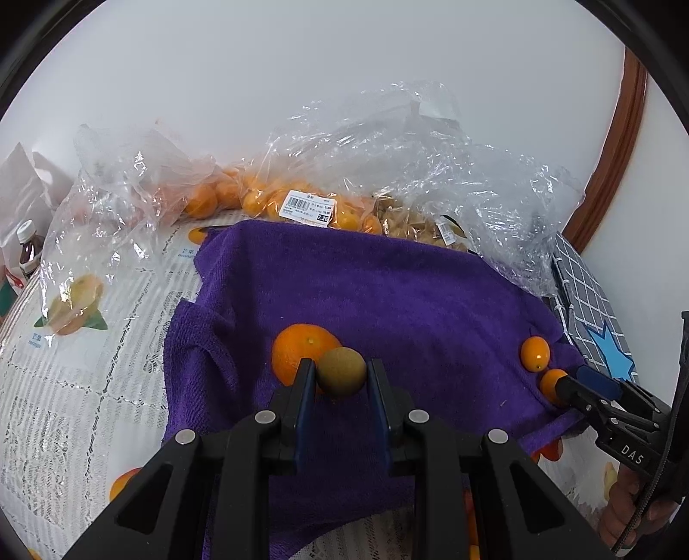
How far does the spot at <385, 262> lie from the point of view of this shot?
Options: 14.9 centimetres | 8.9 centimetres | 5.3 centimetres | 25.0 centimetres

25.0 centimetres

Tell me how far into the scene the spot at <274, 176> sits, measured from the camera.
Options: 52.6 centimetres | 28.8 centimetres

28.8 centimetres

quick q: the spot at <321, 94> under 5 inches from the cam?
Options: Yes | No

No

